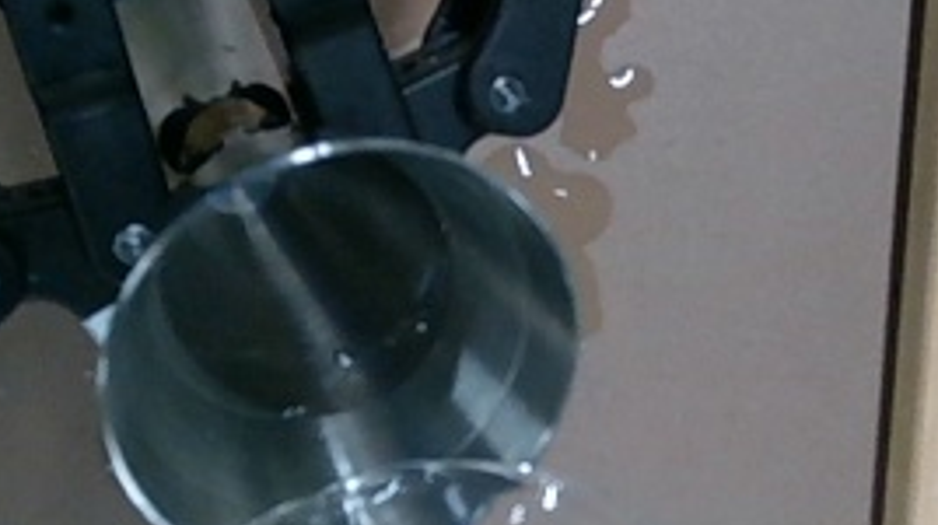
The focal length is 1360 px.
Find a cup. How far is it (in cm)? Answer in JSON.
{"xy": [355, 313], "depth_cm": 16.1}
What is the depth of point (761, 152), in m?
0.29
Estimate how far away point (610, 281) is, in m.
0.29
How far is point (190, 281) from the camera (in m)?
0.15
